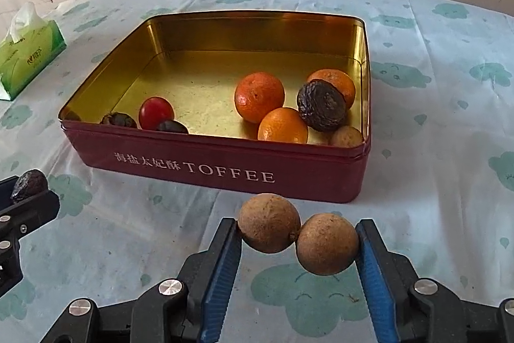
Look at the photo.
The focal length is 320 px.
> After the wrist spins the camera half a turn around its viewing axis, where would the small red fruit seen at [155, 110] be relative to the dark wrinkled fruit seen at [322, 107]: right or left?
right
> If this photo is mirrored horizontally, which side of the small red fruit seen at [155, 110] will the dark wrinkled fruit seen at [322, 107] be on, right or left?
left
